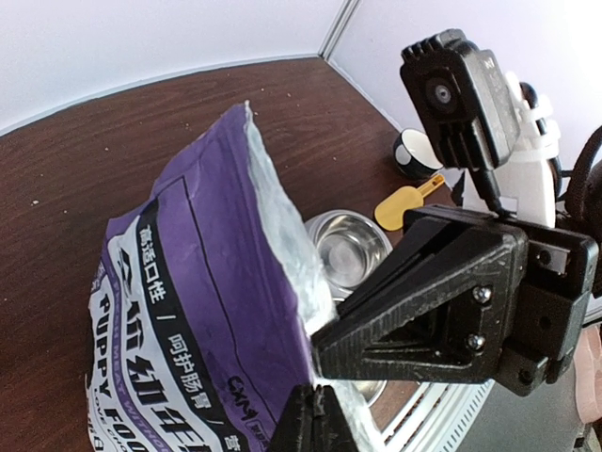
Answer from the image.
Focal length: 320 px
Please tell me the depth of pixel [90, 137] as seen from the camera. 40.5 cm
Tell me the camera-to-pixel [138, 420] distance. 14.0 cm
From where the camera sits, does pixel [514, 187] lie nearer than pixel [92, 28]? Yes
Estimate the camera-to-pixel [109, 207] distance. 37.2 cm
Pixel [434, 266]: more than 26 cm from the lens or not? No
